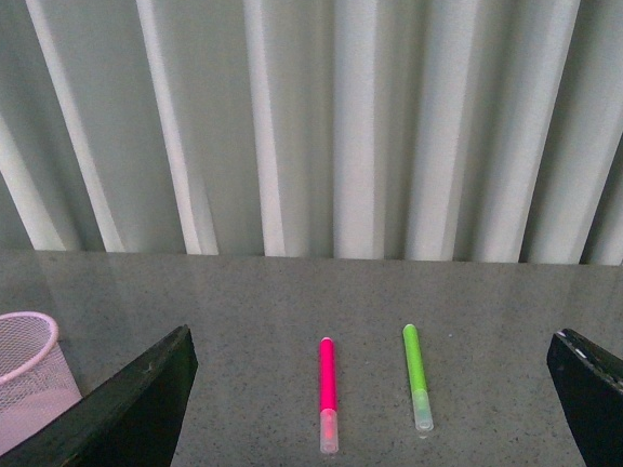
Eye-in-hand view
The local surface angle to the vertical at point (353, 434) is 90°.
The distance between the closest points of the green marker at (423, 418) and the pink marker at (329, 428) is 7.0 cm.
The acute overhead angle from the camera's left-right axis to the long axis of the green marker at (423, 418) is 85°.
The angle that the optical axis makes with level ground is 27°.
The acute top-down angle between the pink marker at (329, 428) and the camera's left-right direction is 90°.
